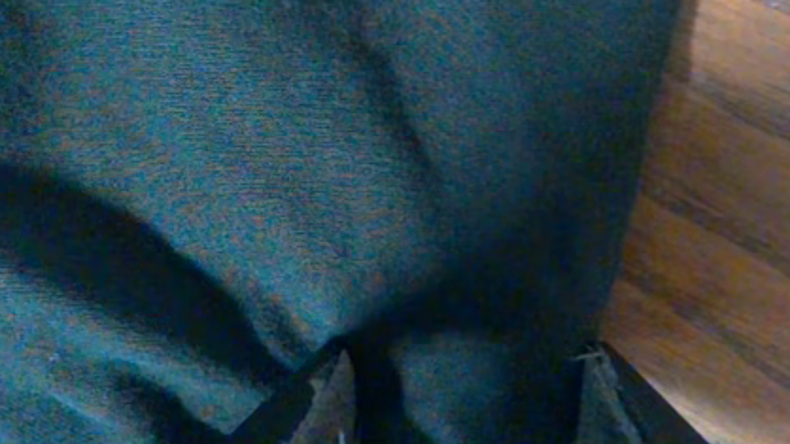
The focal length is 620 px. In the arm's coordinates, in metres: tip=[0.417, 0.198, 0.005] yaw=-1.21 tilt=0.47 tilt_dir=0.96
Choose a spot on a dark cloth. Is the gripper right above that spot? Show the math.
Dark cloth: pixel (265, 55)
Spot straight below the gripper: (478, 374)
Offset right in the image ≈ -0.037 m
Offset up in the image ≈ 0.053 m
Image right, in the arm's axes = (cos(yaw), sin(yaw)) = (cos(-1.21), sin(-1.21)) = (0.353, -0.936)
Image up, in the arm's axes = (-sin(yaw), cos(yaw)) = (0.936, 0.353)
Move = offset right · image right + offset up · image up = -0.037 · (0.353, -0.936) + 0.053 · (0.936, 0.353) = (0.037, 0.053) m
Target = tip + move = (0.417, 0.198) + (0.037, 0.053) = (0.454, 0.251) m
Distance to move = √(0.037² + 0.053²) = 0.065 m
Lined up (within 0.02 m)? 0.065 ≥ 0.02, so no
